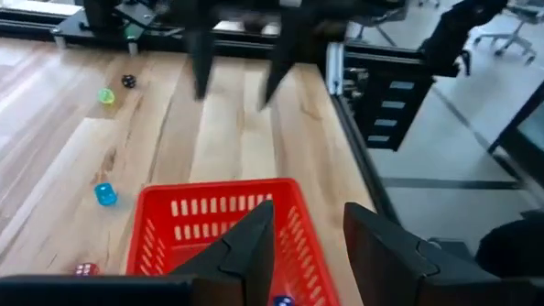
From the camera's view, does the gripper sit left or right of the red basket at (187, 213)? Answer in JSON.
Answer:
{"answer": "right"}
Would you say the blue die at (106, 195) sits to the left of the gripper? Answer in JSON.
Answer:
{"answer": true}
